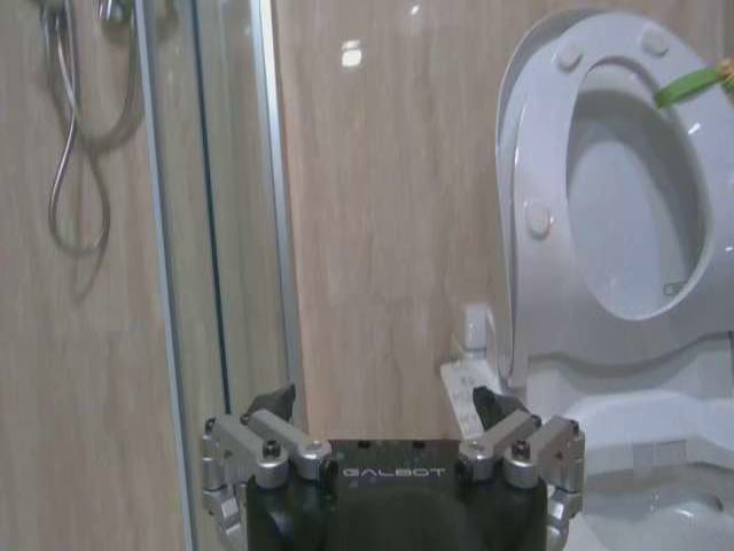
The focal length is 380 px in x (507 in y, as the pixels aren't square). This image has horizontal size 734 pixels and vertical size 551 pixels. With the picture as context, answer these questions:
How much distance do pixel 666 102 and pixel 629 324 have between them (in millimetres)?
275

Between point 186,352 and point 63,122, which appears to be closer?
point 186,352

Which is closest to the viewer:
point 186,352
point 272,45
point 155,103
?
point 155,103

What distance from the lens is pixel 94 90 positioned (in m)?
0.935

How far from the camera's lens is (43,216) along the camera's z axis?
94.1 cm

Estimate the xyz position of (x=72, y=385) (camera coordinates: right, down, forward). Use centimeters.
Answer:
(-76.5, 20.5, 94.9)

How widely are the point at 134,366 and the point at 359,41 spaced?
843mm

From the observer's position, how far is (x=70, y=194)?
94.0 cm

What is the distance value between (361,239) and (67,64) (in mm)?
794

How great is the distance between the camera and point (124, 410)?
950mm

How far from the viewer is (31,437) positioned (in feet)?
3.104

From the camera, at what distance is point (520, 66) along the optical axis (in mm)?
645

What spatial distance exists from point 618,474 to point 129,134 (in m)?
1.150

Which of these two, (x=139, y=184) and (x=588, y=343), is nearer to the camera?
(x=588, y=343)

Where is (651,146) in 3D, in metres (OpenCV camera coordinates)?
(0.478, -0.168, 0.629)

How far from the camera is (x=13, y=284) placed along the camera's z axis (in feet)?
3.097

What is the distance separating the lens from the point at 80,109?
93.4 centimetres

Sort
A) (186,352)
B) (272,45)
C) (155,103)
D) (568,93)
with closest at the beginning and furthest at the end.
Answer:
1. (155,103)
2. (186,352)
3. (568,93)
4. (272,45)

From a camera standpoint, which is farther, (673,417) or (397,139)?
(397,139)

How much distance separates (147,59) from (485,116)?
0.737 metres

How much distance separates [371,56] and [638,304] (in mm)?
709

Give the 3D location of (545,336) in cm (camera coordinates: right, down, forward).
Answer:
(25.6, 6.4, 54.6)

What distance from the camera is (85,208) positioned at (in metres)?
0.941
